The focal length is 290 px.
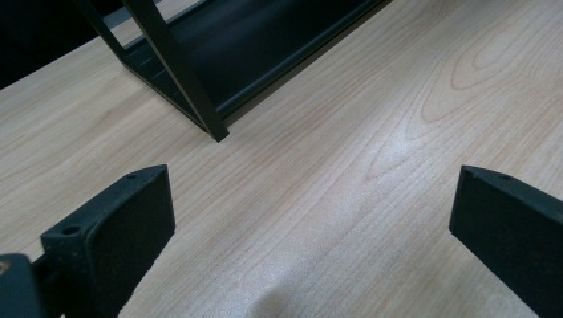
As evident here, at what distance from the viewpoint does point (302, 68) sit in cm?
31.2

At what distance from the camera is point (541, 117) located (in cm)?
19.5

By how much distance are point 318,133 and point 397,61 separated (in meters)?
0.113

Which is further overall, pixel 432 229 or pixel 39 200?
pixel 39 200

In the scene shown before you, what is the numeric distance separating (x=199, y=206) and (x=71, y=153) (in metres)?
0.209

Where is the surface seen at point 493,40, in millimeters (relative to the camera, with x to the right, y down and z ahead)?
(192, -108, 259)

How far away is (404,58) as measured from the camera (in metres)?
0.276

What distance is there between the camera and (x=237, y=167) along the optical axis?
0.791 feet

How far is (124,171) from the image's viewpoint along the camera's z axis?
0.911ft

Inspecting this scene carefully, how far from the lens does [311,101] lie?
27.2 centimetres

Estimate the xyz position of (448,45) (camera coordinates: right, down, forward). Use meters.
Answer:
(0.157, -0.108, 0.270)

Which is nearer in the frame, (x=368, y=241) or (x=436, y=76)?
(x=368, y=241)

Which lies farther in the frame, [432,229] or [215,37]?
[215,37]

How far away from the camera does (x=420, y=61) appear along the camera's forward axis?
26.6 centimetres

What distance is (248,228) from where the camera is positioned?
20.0 centimetres

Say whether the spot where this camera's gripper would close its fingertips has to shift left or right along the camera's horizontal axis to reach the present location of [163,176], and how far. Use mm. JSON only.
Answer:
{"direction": "left", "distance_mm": 46}

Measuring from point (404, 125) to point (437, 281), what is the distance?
11.8cm

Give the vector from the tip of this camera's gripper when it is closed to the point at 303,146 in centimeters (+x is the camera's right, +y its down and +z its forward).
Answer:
(0.8, -1.8, 12.3)

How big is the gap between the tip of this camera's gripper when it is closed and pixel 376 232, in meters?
0.086

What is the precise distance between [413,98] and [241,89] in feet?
0.518

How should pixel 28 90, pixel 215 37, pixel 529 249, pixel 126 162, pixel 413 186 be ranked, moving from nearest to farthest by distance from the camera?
pixel 529 249 < pixel 413 186 < pixel 126 162 < pixel 215 37 < pixel 28 90

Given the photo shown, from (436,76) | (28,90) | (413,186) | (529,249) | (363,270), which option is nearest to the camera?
(529,249)

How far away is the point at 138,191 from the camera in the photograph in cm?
7.7

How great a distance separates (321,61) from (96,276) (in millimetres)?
294

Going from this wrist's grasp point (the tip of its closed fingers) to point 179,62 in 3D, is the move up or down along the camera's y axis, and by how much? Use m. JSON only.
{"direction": "up", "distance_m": 0.080}

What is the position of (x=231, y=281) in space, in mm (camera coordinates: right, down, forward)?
(-31, 76, 179)

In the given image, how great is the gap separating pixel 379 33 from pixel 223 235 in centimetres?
26.8
